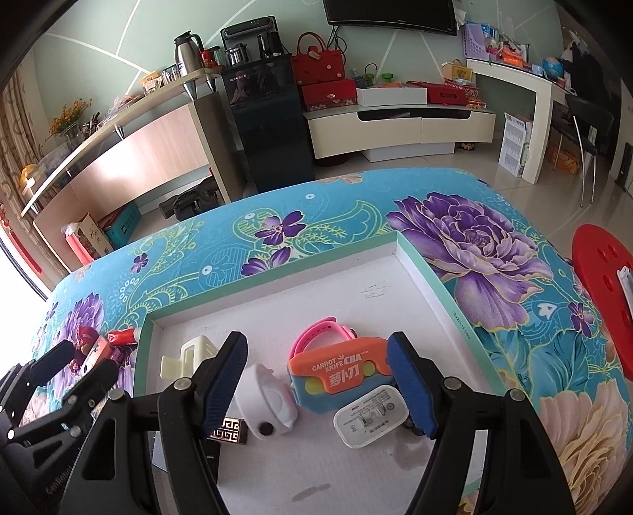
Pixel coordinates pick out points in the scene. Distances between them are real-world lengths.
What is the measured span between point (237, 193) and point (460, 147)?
4.985ft

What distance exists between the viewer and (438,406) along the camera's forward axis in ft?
0.214

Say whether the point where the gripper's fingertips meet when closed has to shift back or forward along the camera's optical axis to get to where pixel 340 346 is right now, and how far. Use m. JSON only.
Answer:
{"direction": "forward", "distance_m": 0.021}

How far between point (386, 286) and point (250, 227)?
7.87 inches

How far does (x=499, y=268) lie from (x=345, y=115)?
113.9cm

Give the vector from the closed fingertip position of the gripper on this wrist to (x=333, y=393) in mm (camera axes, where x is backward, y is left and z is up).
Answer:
(-6, -10, -38)

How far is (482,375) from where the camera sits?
13.9 centimetres

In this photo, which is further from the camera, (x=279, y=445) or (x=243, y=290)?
(x=243, y=290)

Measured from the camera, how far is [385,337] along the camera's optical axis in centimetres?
19.2

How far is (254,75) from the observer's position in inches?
30.98

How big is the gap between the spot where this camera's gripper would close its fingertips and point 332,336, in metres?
0.075

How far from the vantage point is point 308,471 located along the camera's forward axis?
0.428 ft

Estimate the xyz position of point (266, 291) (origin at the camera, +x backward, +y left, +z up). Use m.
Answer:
(-0.241, 0.050, -0.019)

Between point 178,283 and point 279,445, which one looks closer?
point 279,445

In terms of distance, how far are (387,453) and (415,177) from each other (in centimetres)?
36.1

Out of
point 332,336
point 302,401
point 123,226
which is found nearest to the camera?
point 302,401

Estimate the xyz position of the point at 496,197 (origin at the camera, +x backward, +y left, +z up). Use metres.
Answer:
(-0.293, -0.287, 0.120)

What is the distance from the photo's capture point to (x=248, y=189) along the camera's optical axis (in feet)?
4.251

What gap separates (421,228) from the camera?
10.42 inches

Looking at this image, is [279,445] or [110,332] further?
[110,332]

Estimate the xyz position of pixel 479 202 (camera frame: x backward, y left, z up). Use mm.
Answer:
(-283, -239, 102)

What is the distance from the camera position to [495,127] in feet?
4.171

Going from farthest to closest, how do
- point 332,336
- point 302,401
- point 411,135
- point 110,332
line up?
point 411,135 → point 110,332 → point 332,336 → point 302,401

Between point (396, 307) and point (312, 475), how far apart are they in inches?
6.22

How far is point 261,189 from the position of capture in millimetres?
1229

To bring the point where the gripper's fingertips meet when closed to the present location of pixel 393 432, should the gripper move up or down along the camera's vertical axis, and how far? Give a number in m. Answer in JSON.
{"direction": "down", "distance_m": 0.077}

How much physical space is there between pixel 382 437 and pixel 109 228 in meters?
1.742
